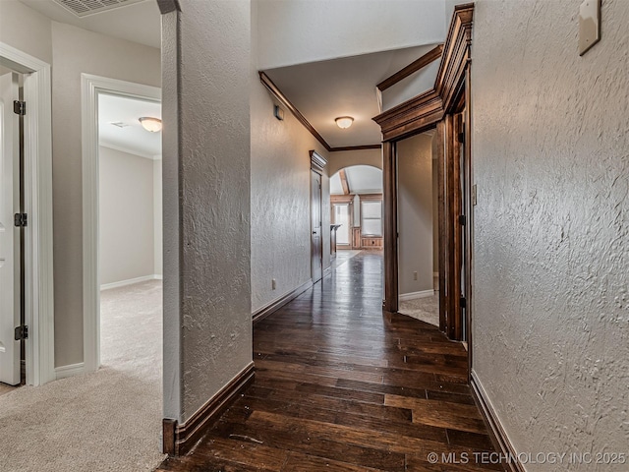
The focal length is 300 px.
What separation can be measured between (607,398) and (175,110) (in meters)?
1.64

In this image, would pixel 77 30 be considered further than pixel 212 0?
Yes

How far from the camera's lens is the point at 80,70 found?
2.00m

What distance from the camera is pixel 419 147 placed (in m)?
4.09

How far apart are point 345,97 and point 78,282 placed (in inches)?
136

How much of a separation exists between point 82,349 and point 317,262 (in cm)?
384

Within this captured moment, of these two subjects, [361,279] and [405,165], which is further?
[361,279]

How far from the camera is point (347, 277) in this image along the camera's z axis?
584cm

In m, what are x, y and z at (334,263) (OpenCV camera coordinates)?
(0.56, 0.75, 8.24)

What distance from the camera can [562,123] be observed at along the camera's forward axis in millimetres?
809

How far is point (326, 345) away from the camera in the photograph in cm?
250

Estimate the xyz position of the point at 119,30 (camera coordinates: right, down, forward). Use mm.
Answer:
(-1364, -1432, 2070)

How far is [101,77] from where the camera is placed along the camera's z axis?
2.06 m

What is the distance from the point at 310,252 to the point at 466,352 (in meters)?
2.98

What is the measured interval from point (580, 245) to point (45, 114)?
272 centimetres

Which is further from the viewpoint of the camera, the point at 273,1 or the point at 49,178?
the point at 273,1

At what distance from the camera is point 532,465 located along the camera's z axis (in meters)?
0.98

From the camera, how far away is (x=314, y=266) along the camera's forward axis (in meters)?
5.18

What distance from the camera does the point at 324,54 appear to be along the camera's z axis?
2.97 m

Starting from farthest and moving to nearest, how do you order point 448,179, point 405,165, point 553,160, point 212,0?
point 405,165 > point 448,179 > point 212,0 > point 553,160

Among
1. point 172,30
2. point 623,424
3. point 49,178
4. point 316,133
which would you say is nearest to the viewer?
point 623,424

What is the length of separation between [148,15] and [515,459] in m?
3.10

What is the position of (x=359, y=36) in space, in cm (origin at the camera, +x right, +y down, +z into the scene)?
(43, -193, 288)
